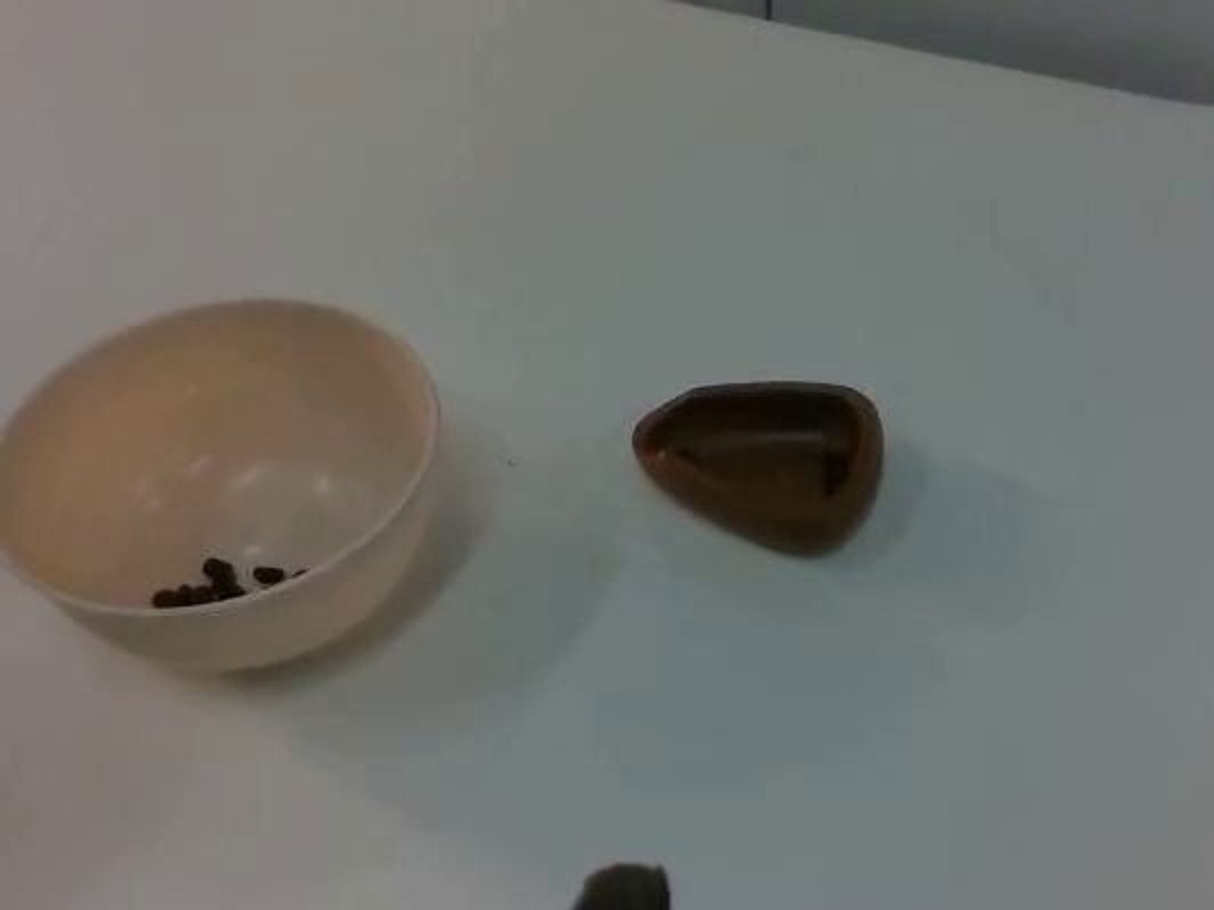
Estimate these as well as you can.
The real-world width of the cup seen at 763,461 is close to 88 mm.
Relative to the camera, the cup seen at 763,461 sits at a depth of 525 mm.
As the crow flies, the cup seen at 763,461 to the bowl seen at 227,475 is 199 mm.
